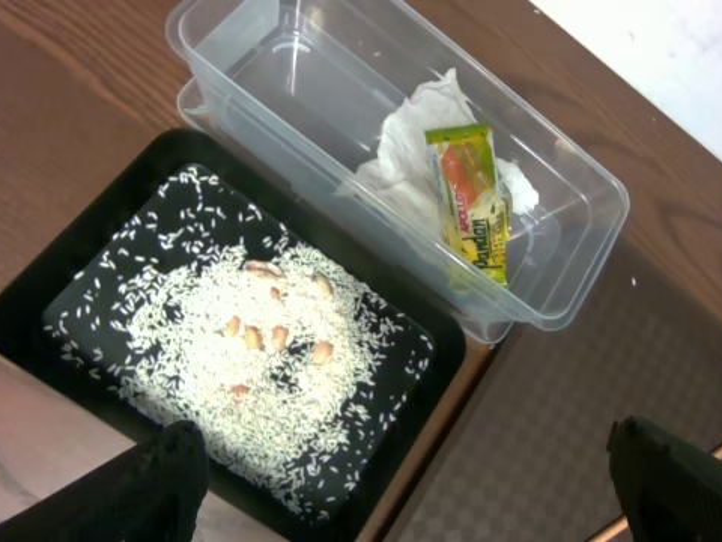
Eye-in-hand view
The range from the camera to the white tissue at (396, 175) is 40.4 cm.
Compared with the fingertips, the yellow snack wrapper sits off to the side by 5.8 cm to the right.
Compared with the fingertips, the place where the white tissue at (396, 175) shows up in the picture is higher.
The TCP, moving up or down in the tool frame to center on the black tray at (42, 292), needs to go 8.5 cm down.
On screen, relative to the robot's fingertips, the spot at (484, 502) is lower.
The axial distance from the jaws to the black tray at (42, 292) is 21.7 cm.
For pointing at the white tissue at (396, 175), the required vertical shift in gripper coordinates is down.
